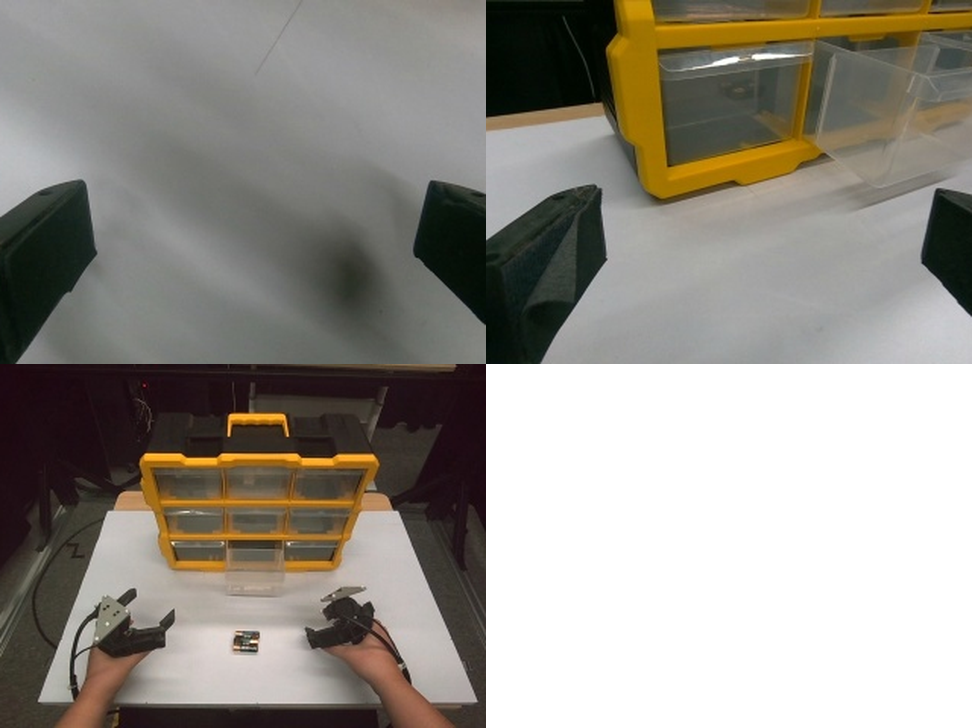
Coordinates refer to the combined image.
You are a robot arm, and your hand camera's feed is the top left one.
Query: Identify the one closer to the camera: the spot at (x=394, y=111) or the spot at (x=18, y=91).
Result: the spot at (x=18, y=91)
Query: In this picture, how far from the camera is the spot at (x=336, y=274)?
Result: 10.9 cm
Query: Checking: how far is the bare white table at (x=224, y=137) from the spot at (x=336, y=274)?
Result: 5.9 cm
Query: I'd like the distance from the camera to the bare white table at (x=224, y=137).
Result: 11.5 cm
